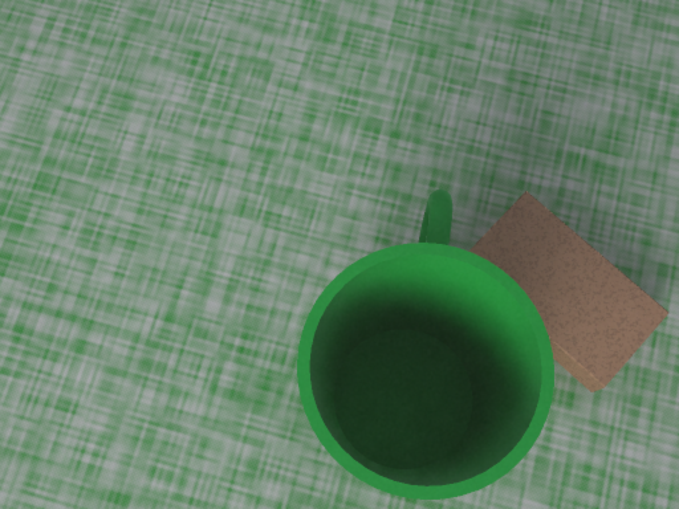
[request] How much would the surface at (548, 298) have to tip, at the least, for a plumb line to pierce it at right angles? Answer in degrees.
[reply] 0°
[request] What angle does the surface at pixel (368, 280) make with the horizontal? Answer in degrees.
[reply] 86°
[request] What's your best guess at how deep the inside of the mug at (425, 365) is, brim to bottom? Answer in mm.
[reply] 115 millimeters
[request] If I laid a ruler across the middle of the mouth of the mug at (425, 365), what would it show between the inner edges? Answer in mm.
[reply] 90 millimeters
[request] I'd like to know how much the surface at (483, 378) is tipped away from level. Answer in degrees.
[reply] 85°
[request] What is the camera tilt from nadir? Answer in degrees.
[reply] 16°
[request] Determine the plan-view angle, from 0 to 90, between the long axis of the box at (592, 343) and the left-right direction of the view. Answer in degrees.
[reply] 44°
